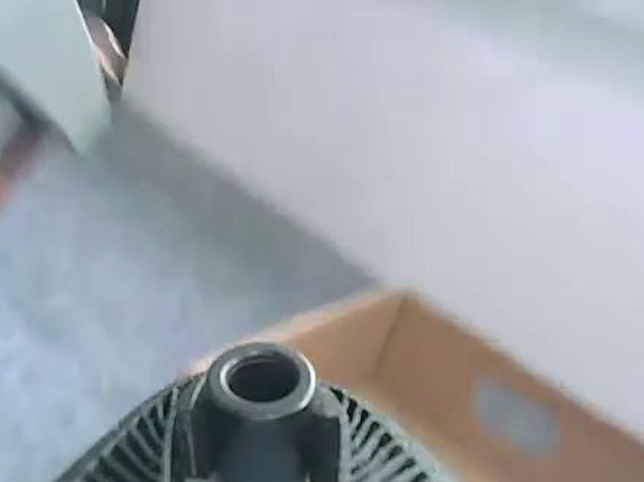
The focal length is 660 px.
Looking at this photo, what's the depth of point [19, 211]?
50.9 centimeters
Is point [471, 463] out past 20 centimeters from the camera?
yep
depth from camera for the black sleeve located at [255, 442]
10.6 centimeters
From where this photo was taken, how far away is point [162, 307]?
44.3 centimeters
